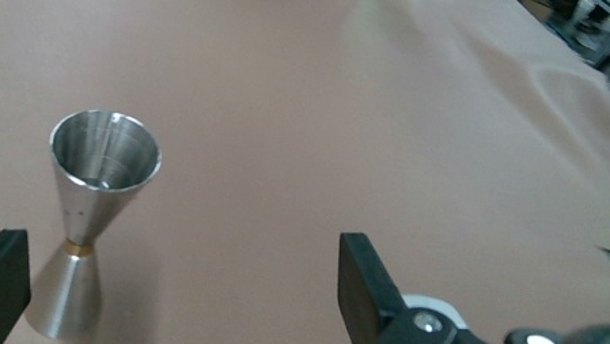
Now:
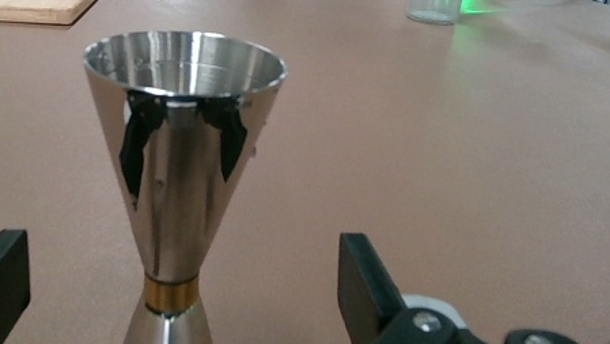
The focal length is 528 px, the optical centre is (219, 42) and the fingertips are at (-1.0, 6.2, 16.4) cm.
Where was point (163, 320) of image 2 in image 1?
[73, 257]
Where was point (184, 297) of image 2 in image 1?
[85, 251]
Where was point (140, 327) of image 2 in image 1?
[59, 259]
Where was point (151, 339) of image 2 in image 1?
[64, 266]
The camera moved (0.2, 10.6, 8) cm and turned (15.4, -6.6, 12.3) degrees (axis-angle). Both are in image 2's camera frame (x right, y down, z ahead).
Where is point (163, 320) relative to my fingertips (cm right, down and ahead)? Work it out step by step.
Match in image 1: (73, 257)
Lens distortion: small
Corrected for the turn = (73, 257) rotated by (-15.4, 6.6, -12.3) degrees = (190, 465)
Parallax in y = 465 - 320 = 145 px
Pixels from centre = 465 - 42 = 423 px
Depth = (focal length · move down - pixels from centre · move ahead) / parallax = (528 · 10.6 - 423 · 8) / 145 = (5596.8 - 3384) / 145 = 2212.8 / 145 = 15.3 cm
Right of the camera = (x - centre x) · depth / focal length = (163 - 219) · 15.3 / 528 = -1.6 cm
Down from the camera = (y - centre y) · depth / focal length = (320 - 42) · 15.3 / 528 = 8.1 cm
From the fingertips = (right, down, depth) - fingertips = (-1.6, 8.1, 15.3) - (-1.0, 6.2, 16.4) = (-0.6, 1.9, -1.1) cm
Between the fingers? maybe
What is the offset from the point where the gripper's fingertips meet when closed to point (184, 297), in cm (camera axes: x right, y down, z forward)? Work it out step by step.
Match in image 1: (85, 251)
Lens distortion: small
Corrected for the turn = (85, 251) rotated by (-15.4, 6.6, -12.3) degrees = (202, 455)
Parallax in y = 455 - 297 = 158 px
Pixels from centre = 455 - 42 = 413 px
Depth = (focal length · move down - pixels from centre · move ahead) / parallax = (528 · 10.6 - 413 · 8) / 158 = (5596.8 - 3304) / 158 = 2292.8 / 158 = 14.5 cm
Right of the camera = (x - centre x) · depth / focal length = (184 - 219) · 14.5 / 528 = -1.0 cm
Down from the camera = (y - centre y) · depth / focal length = (297 - 42) · 14.5 / 528 = 7.0 cm
From the fingertips = (right, down, depth) - fingertips = (-1.0, 7.0, 14.5) - (-1.0, 6.2, 16.4) = (0.0, 0.8, -1.9) cm
Between the fingers? yes
